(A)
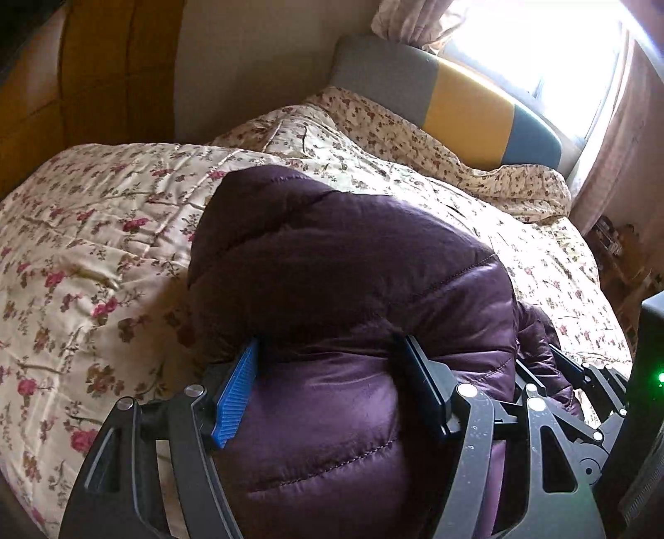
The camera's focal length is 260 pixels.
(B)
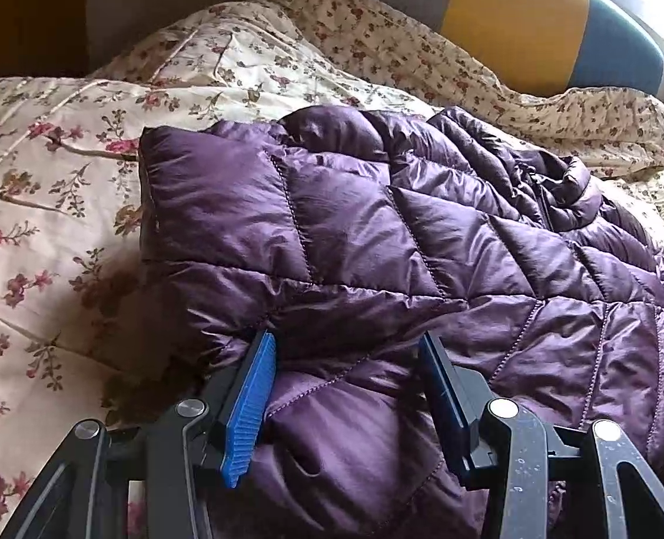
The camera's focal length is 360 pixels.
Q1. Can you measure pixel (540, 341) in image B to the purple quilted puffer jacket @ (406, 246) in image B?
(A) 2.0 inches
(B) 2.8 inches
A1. B

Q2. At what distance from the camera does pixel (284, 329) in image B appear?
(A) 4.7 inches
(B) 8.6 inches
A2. A

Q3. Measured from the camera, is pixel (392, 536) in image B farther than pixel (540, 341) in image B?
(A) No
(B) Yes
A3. A

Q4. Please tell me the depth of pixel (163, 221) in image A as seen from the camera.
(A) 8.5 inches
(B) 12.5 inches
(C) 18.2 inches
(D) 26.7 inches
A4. A

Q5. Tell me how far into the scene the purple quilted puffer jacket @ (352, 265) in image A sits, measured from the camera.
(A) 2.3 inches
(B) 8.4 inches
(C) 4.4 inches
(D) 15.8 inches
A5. C

